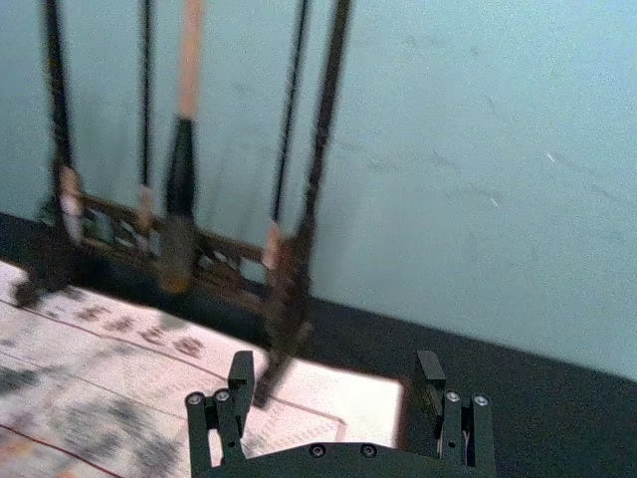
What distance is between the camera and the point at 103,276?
43.0 centimetres

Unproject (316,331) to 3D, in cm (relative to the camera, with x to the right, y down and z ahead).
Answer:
(0.0, 9.3, 39.7)

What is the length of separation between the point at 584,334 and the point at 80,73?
2.045 feet

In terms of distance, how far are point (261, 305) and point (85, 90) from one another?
1.144ft

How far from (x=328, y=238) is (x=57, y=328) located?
272mm

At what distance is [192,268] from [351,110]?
217 mm

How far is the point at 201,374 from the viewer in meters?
0.317

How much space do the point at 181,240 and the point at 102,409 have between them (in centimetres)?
13.2

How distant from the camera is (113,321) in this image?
1.193ft

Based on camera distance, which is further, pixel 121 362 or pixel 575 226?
pixel 575 226

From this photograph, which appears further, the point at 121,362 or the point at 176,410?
the point at 121,362

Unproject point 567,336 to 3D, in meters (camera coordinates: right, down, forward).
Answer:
(0.260, 0.100, 0.401)

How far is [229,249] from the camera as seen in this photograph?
1.055 feet

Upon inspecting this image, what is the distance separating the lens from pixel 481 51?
349mm

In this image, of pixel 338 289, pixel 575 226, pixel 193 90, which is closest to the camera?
pixel 193 90

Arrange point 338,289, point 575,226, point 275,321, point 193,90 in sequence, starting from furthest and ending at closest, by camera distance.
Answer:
point 338,289, point 575,226, point 275,321, point 193,90

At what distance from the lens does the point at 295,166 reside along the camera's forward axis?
1.389 ft

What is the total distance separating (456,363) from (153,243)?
0.310m

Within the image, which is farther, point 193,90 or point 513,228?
point 513,228

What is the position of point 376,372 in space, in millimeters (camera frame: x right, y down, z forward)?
(54, 120, 351)

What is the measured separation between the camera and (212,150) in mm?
442

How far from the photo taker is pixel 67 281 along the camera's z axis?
1.301 ft

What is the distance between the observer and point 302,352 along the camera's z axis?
0.363 m
